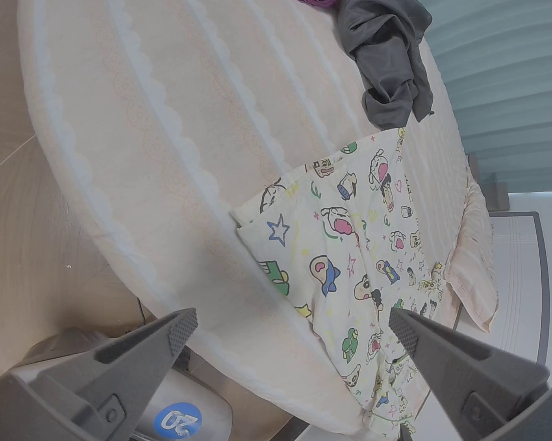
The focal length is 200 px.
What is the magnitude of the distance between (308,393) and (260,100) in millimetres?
352

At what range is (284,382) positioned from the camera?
0.20 metres

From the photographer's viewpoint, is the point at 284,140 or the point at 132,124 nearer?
the point at 132,124

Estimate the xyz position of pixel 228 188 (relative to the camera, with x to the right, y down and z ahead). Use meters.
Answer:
(-0.039, -0.026, 0.167)

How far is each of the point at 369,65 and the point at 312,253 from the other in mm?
315

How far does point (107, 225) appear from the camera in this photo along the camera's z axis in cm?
12.3

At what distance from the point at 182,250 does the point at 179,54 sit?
0.548 ft

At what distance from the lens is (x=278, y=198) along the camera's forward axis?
0.566ft

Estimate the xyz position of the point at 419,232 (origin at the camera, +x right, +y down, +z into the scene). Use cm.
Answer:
(28.7, 2.6, 35.5)

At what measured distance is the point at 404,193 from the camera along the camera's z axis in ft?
1.11

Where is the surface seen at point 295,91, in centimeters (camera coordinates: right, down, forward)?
(2.1, -14.8, 20.8)

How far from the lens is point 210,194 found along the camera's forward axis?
159 millimetres

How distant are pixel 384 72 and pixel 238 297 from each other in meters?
0.38

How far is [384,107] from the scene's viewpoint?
0.861 ft

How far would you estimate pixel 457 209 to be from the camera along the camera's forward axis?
2.050 ft

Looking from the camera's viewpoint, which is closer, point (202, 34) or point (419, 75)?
point (202, 34)

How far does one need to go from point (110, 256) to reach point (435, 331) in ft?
0.63

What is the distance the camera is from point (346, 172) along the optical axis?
242 mm

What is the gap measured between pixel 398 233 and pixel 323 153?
212mm

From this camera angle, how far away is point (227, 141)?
0.544 feet

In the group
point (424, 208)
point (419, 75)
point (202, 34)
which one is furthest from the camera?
point (424, 208)

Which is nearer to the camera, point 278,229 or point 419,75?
point 278,229

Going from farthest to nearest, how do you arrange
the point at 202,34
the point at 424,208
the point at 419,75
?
the point at 424,208 → the point at 419,75 → the point at 202,34
